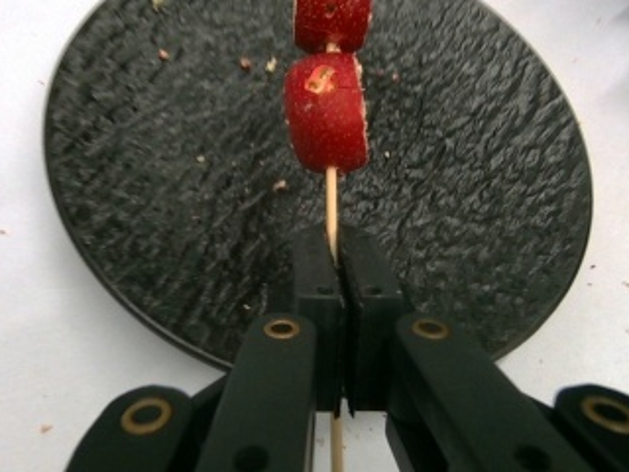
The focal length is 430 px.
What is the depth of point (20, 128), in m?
0.17
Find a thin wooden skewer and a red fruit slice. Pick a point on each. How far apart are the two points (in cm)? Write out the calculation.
Thin wooden skewer: pixel (331, 193), depth ≈ 10.2 cm
Red fruit slice: pixel (323, 89), depth ≈ 9.3 cm
Gap in the image plane ≈ 2.2 cm
Depth gap = 10.2 − 9.3 = 0.9 cm
Distance = √(gap in the image plane² + depth gap²) = √(2.2² + 0.9²) = 2.4 cm
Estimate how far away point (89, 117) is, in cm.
15.1
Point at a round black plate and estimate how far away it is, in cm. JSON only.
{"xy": [170, 154], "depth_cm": 15.7}
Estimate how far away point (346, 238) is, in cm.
9.8
